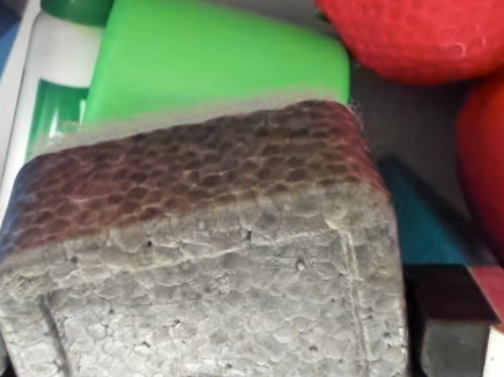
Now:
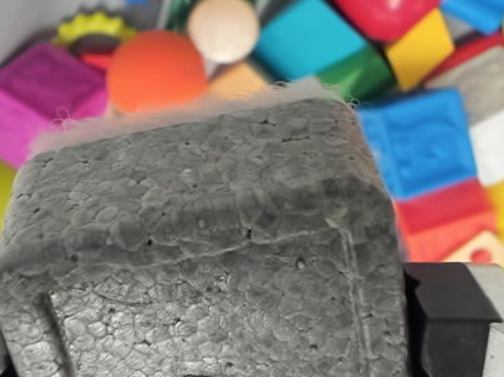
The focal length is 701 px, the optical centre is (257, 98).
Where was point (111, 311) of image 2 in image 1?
moved
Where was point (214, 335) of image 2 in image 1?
moved
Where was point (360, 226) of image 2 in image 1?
moved
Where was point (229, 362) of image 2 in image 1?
moved
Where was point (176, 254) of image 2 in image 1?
moved
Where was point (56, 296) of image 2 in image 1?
moved
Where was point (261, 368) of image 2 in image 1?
moved
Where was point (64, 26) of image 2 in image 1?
out of view
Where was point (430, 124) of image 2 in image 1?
out of view
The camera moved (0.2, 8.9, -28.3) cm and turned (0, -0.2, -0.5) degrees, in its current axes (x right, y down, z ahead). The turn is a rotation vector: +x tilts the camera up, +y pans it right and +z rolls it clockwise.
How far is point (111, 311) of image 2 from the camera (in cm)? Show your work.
Match in image 1: it moved, so can't triangulate
Depth ≈ 8.9 cm
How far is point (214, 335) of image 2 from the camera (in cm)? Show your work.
Match in image 1: it moved, so can't triangulate
Depth ≈ 9.2 cm
